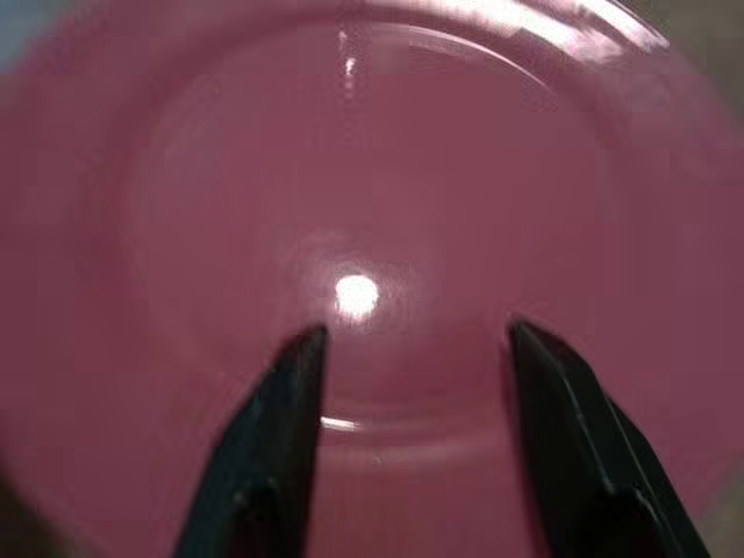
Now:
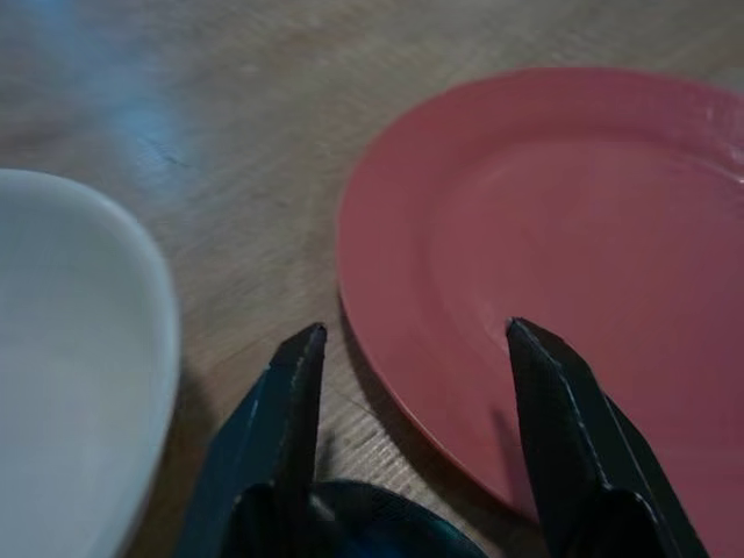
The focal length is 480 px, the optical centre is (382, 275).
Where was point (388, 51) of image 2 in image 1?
out of view
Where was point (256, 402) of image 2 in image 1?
on the gripper
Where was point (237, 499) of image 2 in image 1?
on the gripper
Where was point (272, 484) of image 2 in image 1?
on the gripper
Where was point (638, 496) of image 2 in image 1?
on the gripper
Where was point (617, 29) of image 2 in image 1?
out of view
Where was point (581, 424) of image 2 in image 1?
on the gripper
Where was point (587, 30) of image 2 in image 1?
out of view
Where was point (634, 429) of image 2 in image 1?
on the gripper
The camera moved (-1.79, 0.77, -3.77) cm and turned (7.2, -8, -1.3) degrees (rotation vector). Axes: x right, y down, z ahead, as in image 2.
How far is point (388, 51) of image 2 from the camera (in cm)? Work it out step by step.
Match in image 1: out of view, so can't triangulate
Estimated depth ≈ 28.6 cm
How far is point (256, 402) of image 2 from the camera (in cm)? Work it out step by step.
Match in image 1: it moves with the camera, so can't triangulate
Estimated depth ≈ 8.0 cm
